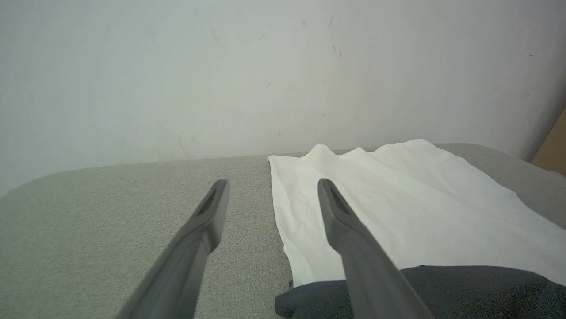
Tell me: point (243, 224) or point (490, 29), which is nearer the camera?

point (243, 224)

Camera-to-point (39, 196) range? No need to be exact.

roughly 0.33m

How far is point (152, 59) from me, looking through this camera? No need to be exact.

roughly 0.48m

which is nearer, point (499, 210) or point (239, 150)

point (499, 210)

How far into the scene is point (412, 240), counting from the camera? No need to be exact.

roughly 0.24m

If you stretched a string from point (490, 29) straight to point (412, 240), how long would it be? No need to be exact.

roughly 0.72m

